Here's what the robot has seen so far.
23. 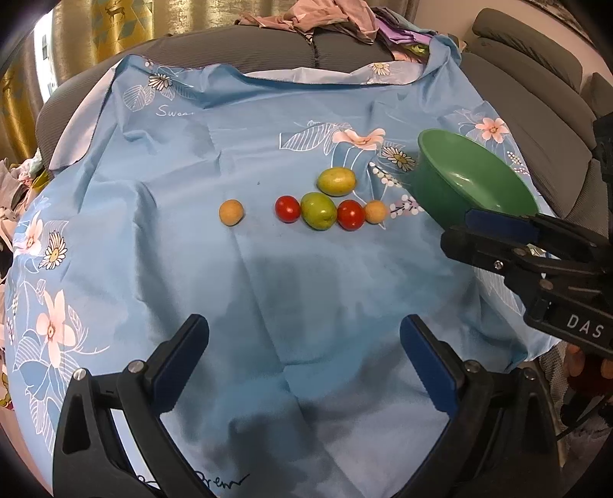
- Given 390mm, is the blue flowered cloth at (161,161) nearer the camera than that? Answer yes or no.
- yes
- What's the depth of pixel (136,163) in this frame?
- about 277mm
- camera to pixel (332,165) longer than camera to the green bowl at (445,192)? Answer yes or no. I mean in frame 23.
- yes
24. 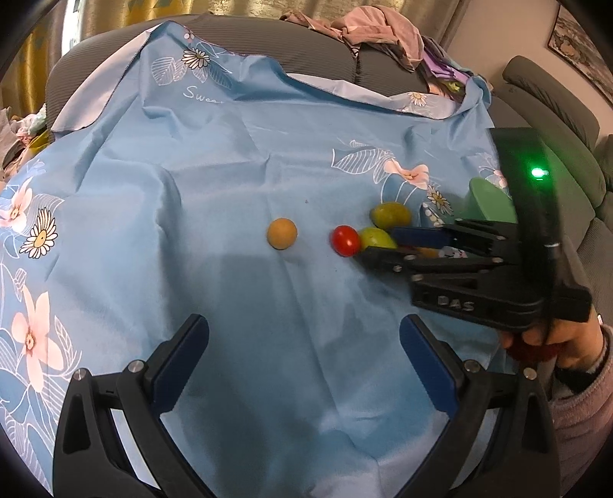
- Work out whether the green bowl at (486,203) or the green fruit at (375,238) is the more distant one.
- the green bowl
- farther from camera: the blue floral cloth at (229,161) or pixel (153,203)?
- the blue floral cloth at (229,161)
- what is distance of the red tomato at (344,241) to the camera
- about 207mm
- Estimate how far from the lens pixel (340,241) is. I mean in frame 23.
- about 237mm
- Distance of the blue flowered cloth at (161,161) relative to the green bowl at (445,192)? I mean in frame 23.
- about 344mm
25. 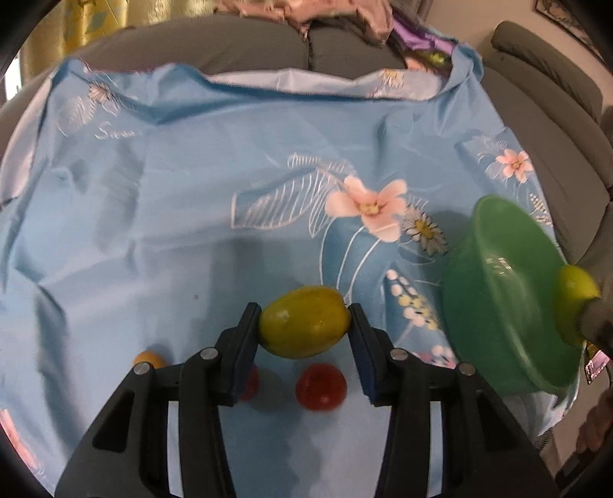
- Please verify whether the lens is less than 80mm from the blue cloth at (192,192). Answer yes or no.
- no
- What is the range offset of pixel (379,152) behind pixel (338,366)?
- about 155mm
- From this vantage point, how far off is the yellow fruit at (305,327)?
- about 97mm
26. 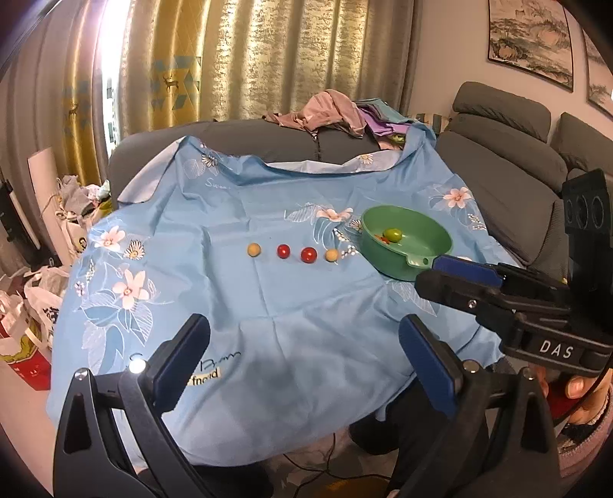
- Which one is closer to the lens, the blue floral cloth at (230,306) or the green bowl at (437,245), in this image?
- the blue floral cloth
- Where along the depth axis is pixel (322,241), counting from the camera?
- about 509mm
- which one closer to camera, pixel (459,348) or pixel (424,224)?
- pixel (459,348)
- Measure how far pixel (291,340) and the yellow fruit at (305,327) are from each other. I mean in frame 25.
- about 8mm
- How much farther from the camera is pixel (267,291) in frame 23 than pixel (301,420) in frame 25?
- 78mm
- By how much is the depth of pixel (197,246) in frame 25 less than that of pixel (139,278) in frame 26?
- 187mm
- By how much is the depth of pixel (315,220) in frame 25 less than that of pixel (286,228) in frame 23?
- 45mm
